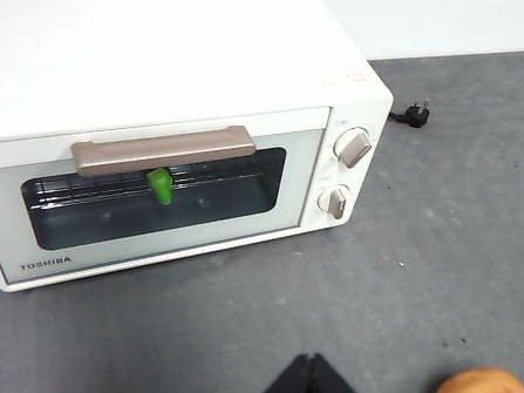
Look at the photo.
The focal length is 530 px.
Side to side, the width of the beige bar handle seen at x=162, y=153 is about 2.5 cm.
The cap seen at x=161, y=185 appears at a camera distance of 47.5 cm.
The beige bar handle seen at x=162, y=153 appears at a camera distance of 39.9 cm.
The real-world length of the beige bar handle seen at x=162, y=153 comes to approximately 13.2 cm.
